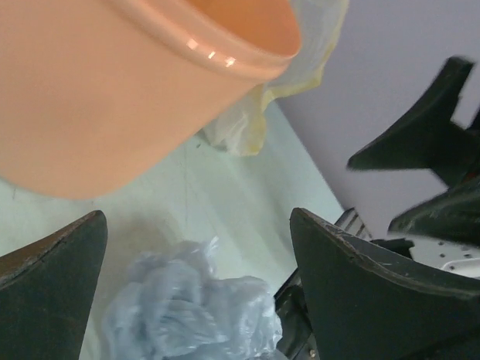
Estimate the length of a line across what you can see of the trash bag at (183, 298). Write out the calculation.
Real size ≈ 14.9 cm
Opposite edges: (114, 298), (273, 298)
Size in the image = 273 - 114 = 159 px
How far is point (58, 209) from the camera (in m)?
0.328
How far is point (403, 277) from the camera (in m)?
0.072
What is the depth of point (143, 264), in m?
0.303
